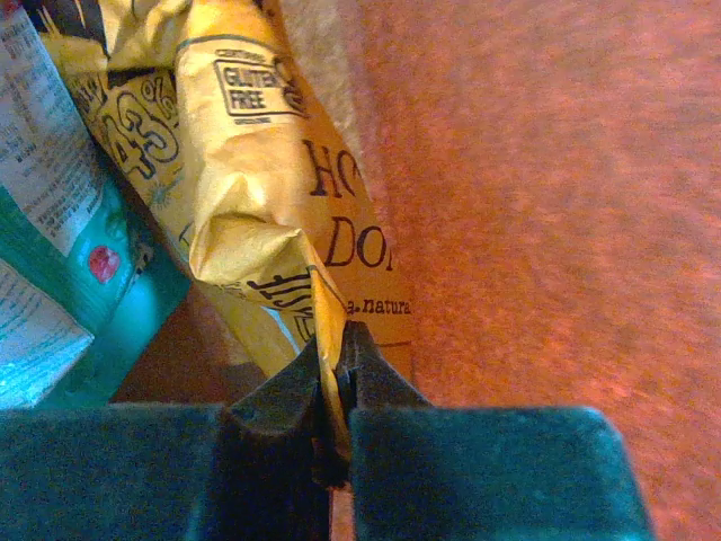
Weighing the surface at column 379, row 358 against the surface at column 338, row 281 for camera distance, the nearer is the surface at column 379, row 358.
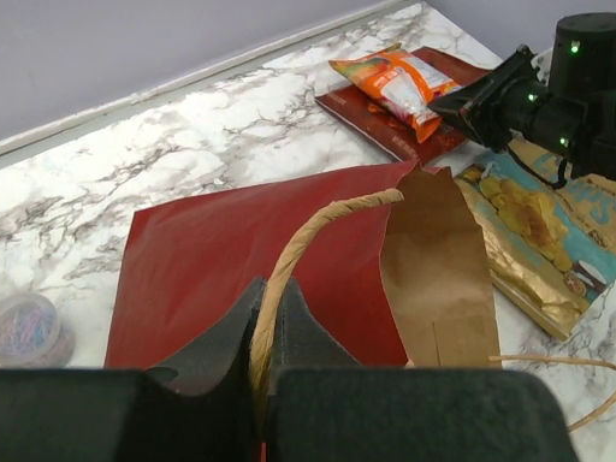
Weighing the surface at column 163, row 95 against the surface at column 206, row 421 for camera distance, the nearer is the surface at column 206, row 421.
